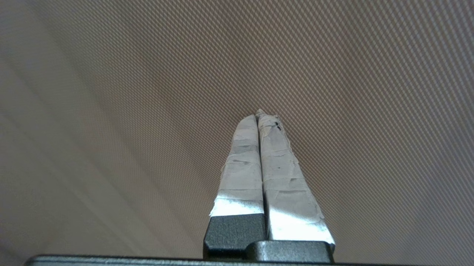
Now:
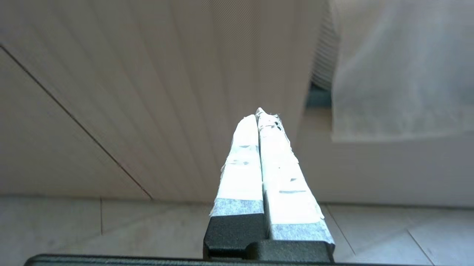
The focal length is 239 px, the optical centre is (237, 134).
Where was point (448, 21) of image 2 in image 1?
out of view
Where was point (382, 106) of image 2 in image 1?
out of view
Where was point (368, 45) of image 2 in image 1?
out of view
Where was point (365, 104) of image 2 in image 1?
out of view
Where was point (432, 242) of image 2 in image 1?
out of view
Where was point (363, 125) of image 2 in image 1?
out of view
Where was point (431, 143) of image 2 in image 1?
out of view
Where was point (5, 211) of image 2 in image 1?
out of view
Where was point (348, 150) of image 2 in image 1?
out of view
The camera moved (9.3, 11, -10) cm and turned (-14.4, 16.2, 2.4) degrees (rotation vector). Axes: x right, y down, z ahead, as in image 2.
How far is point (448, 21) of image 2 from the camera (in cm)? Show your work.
Same point in image 1: out of view, so can't triangulate
Depth ≈ 35.1 cm
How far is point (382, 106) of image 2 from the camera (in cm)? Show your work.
Same point in image 1: out of view, so can't triangulate
Depth ≈ 44.0 cm
